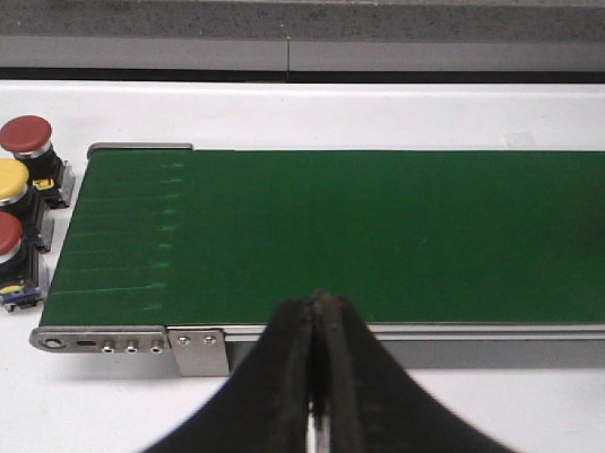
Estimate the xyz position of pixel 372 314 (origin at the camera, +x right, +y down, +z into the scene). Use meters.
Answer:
(0.043, 0.055, 0.345)

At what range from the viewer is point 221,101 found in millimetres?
557

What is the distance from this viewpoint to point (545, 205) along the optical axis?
0.40 metres

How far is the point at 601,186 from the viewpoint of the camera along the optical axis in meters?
0.41

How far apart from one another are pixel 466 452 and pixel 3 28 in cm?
58.2

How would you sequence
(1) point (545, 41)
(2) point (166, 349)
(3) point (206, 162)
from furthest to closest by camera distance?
(1) point (545, 41) → (3) point (206, 162) → (2) point (166, 349)

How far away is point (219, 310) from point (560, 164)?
27.9 centimetres

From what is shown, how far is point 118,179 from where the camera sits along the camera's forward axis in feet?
1.33

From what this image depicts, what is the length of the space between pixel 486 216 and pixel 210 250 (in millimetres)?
194

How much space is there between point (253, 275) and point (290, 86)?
0.911 ft

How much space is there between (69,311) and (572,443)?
331 mm

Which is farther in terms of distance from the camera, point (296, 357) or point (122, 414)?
point (122, 414)

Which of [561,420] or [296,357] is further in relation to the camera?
[561,420]

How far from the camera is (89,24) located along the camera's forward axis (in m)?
0.52

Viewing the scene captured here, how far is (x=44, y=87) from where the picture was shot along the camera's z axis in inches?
21.99

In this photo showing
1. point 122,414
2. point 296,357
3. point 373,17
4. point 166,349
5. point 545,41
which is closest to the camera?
point 296,357

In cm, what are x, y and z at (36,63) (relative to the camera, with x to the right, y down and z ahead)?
(-26.7, -16.4, 56.0)

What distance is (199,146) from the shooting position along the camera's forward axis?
20.43 inches

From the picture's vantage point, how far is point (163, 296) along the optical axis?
34.9 cm

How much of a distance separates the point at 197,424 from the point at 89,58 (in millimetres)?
558

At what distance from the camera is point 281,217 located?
0.39 metres

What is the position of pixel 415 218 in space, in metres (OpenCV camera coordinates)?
(0.080, -0.006, 0.390)
